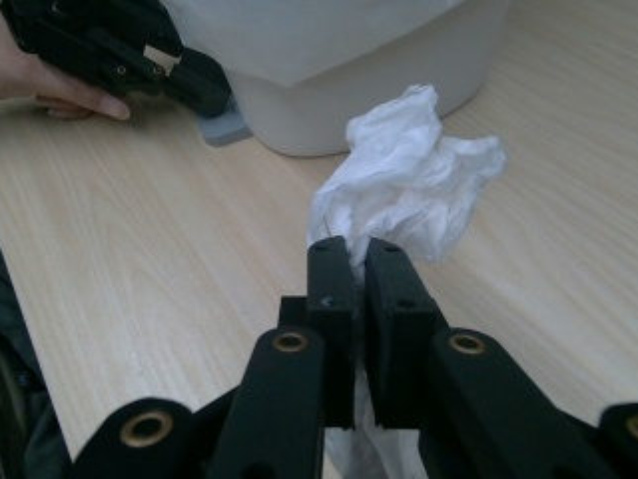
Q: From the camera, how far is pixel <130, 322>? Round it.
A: 24cm
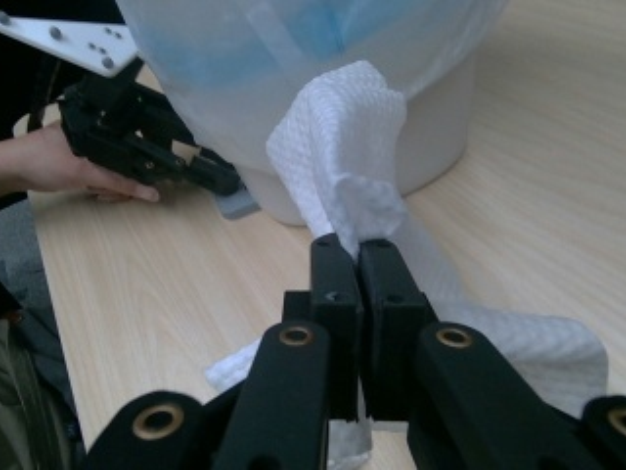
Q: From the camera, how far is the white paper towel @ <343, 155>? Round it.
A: 12cm
